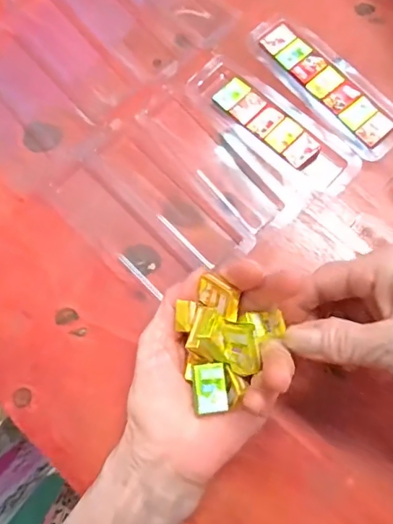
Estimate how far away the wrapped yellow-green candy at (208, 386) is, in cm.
24.2
